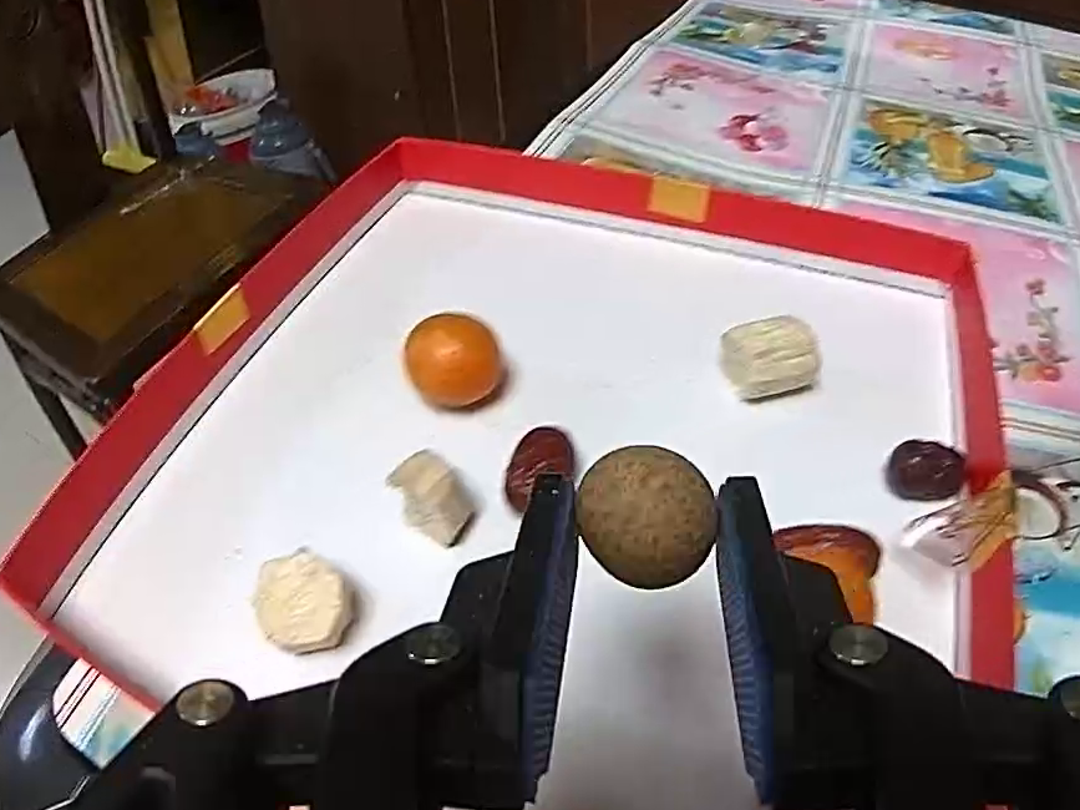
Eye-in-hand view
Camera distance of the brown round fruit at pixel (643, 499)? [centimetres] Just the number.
10.7
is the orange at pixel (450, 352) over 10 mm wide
Yes.
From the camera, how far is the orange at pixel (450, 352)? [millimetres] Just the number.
228
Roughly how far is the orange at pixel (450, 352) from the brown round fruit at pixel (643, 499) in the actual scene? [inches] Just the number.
5.3
